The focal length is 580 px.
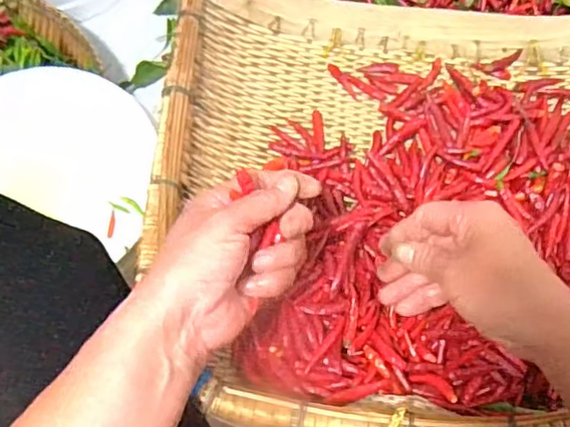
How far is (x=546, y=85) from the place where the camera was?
530mm

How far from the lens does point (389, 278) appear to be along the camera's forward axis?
418mm

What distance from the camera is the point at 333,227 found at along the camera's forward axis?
18.76 inches

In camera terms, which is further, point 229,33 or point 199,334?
point 229,33

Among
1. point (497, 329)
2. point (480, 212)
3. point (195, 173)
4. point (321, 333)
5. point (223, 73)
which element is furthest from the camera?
point (223, 73)

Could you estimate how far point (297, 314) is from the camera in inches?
17.33

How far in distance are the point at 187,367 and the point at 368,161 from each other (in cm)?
25.4

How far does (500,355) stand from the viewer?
1.327 ft

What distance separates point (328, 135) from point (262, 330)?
191 mm

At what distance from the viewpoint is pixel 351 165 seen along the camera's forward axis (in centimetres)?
51.6

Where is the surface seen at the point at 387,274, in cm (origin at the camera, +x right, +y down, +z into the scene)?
(7.6, 4.5, 41.9)

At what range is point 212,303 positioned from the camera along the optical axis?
1.144ft

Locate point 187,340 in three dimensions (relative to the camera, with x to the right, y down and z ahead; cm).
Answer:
(-5.6, 7.5, 34.5)

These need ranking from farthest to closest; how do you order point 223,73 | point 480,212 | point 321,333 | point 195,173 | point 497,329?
point 223,73, point 195,173, point 321,333, point 480,212, point 497,329

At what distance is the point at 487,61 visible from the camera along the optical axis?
54.7cm

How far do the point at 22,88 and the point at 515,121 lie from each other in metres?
0.527

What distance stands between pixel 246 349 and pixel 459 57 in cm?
34.0

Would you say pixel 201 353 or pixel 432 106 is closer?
pixel 201 353

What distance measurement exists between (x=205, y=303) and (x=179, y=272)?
0.023 meters

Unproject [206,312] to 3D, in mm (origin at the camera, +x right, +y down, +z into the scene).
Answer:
(-45, 59, 348)

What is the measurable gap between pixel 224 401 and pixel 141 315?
82 mm

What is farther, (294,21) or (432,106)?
(294,21)

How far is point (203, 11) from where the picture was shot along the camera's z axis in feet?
1.806
